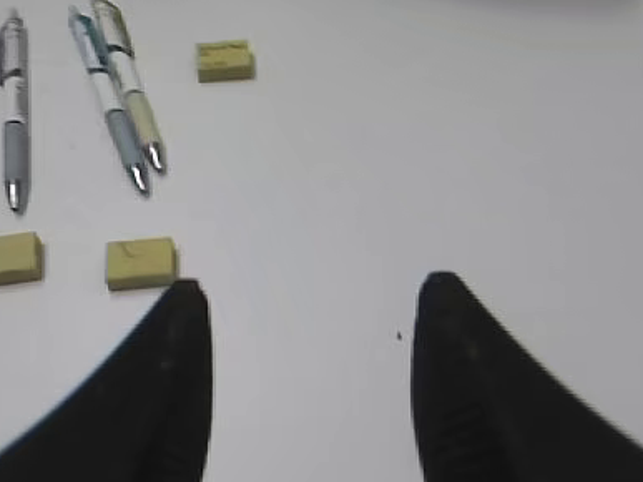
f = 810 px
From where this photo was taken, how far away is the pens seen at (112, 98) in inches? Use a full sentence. The camera depth at the pens seen at (112, 98) is 17.1 inches.
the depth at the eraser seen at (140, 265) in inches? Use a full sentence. The picture puts the eraser seen at (140, 265) at a depth of 14.9 inches.
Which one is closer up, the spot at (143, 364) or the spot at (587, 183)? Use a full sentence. The spot at (143, 364) and the spot at (587, 183) differ in depth, and the closer of them is the spot at (143, 364).
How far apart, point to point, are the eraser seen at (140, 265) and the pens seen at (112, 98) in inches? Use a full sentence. The segment joining the eraser seen at (140, 265) and the pens seen at (112, 98) has a length of 4.2 inches.
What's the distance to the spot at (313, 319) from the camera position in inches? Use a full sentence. From the viewpoint of this photo, the spot at (313, 319) is 14.9 inches away.
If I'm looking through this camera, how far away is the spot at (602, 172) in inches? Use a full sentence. The range from the camera to the spot at (602, 172) is 16.6 inches.
